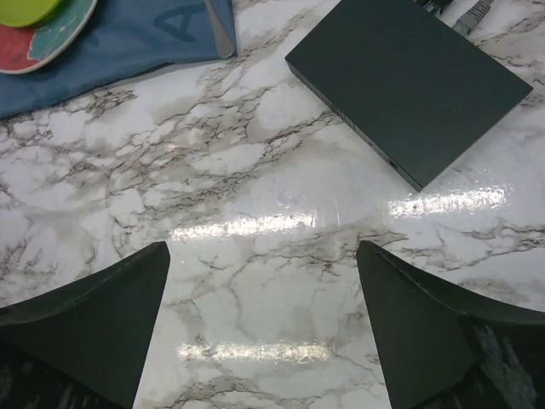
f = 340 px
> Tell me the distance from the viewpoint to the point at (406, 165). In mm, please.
That's 246 millimetres.
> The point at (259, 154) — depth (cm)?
Looks like 30.9 centimetres.
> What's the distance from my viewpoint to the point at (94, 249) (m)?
That's 0.353 metres.
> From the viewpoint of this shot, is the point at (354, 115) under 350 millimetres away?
yes
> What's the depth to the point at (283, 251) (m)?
Estimated at 0.292 metres.
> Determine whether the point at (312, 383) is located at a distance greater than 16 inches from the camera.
no
